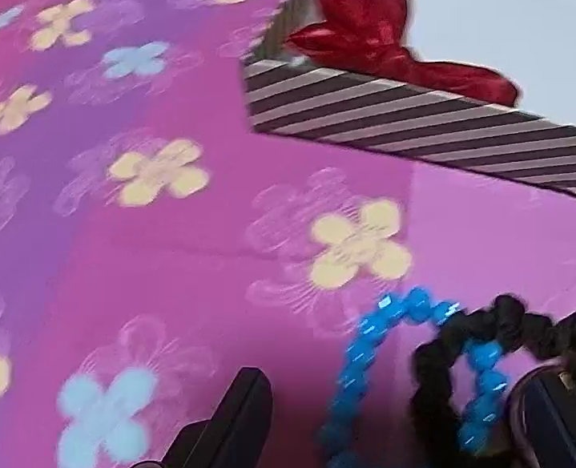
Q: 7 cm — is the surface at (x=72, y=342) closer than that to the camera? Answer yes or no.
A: no
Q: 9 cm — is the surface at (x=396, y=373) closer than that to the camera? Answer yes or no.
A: no
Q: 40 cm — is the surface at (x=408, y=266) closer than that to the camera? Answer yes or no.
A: yes
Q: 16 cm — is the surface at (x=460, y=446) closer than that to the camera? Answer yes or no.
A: yes
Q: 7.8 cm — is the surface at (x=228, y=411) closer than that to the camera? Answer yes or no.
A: no
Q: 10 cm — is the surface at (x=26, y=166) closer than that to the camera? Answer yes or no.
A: no
